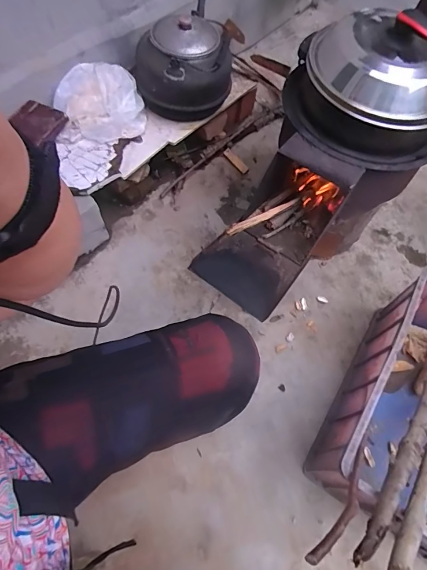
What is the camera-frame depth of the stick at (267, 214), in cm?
79.0
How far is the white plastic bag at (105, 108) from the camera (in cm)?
98.7
